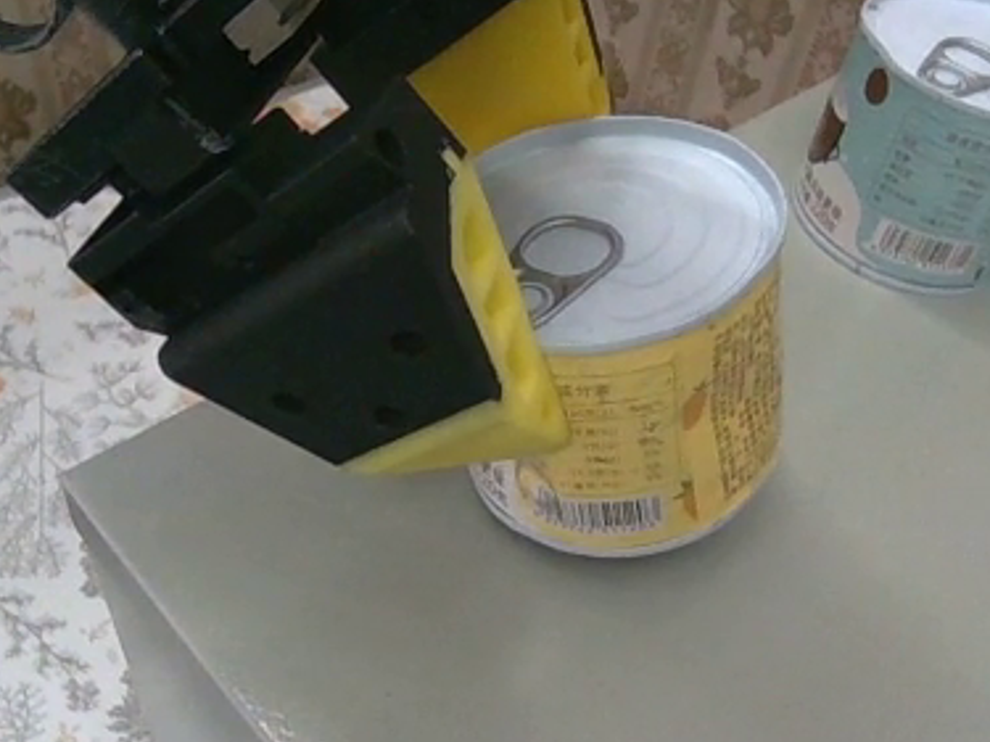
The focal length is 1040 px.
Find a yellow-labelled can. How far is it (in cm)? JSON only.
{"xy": [653, 357], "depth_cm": 18.3}
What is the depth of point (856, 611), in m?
0.234
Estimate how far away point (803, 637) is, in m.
0.228
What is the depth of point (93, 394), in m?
0.692
